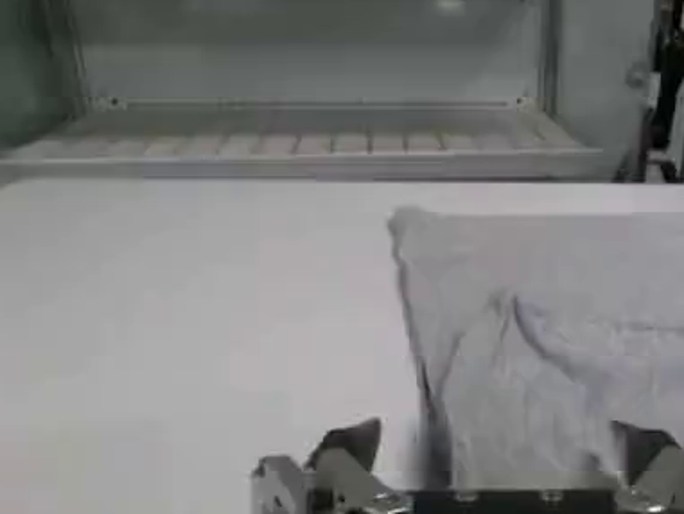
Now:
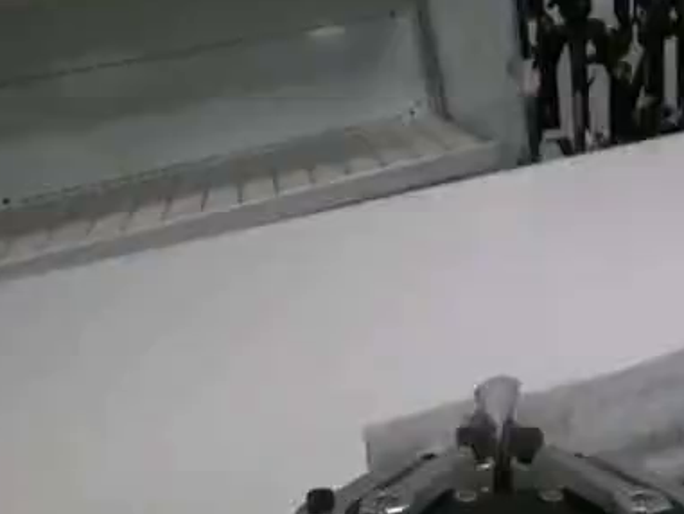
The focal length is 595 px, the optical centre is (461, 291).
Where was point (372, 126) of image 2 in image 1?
[476, 107]
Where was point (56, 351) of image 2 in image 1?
[119, 258]
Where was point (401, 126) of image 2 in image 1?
[504, 113]
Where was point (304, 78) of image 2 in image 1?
[420, 44]
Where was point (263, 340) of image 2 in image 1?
[322, 299]
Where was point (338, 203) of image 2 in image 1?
[425, 176]
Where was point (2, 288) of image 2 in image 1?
[87, 183]
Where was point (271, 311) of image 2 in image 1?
[337, 271]
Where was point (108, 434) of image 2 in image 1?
[146, 357]
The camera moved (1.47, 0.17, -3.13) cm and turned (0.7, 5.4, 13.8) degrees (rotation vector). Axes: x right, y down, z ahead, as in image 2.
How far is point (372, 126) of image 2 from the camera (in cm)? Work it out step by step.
Match in image 1: (476, 107)
Lens distortion: small
Corrected for the turn = (476, 107) rotated by (-0.7, -5.4, -13.8) degrees = (377, 122)
Disparity in x = 377 - 372 = 5 px, too small to triangulate
Estimated depth ≈ 124.0 cm
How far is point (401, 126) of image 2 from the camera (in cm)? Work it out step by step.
Match in image 1: (504, 113)
Lens distortion: small
Corrected for the turn = (504, 113) rotated by (-0.7, -5.4, -13.8) degrees = (406, 122)
Disparity in x = 406 - 401 = 5 px, too small to triangulate
Estimated depth ≈ 121.3 cm
